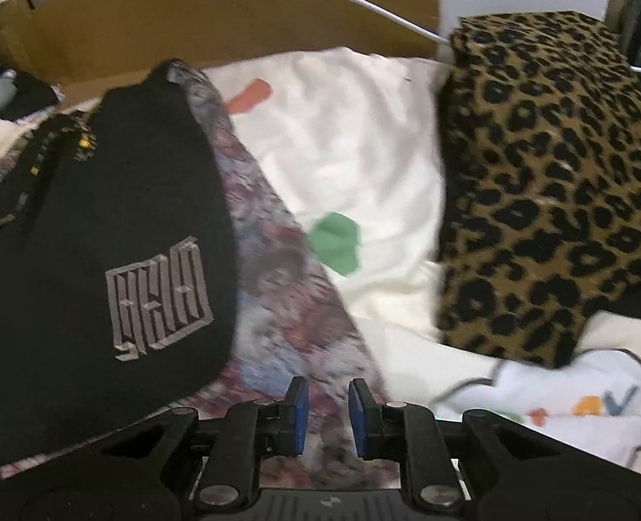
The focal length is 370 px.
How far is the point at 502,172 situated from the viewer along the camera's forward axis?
0.236 metres

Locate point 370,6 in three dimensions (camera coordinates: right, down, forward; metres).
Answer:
(0.054, -0.301, 0.363)

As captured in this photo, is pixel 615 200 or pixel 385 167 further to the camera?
pixel 385 167

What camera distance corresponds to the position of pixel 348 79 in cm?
38.4

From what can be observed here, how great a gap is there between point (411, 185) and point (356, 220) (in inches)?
2.11

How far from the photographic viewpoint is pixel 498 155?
23.4cm

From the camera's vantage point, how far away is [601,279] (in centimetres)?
18.9

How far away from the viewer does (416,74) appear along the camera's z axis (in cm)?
38.2

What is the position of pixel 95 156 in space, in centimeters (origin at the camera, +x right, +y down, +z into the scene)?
(-25.6, -12.4, 36.0)

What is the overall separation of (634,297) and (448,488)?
0.246 meters

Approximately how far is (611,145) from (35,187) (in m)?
0.599

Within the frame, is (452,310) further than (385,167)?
No

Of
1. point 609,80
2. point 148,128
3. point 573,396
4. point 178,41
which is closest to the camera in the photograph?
point 573,396

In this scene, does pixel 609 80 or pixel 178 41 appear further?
pixel 178 41

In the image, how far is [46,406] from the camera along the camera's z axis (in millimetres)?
208

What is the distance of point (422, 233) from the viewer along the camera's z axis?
261 mm

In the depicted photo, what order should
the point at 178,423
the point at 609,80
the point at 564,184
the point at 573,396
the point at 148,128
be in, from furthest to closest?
the point at 148,128, the point at 609,80, the point at 564,184, the point at 573,396, the point at 178,423

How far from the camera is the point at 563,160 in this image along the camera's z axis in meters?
0.213

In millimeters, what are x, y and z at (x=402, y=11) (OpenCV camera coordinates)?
(95, -308, 378)

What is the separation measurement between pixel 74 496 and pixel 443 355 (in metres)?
0.204

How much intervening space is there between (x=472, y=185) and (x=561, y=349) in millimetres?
129

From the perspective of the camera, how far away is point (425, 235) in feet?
0.851

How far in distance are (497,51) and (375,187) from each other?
0.165 m
